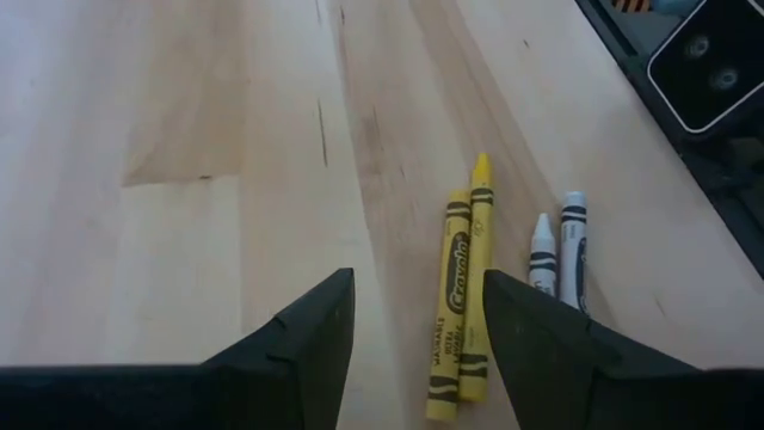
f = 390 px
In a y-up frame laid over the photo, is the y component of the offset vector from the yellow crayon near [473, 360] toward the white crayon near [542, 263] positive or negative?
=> positive
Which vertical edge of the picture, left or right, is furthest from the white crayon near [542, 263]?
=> left
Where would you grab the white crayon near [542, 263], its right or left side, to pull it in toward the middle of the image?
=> left
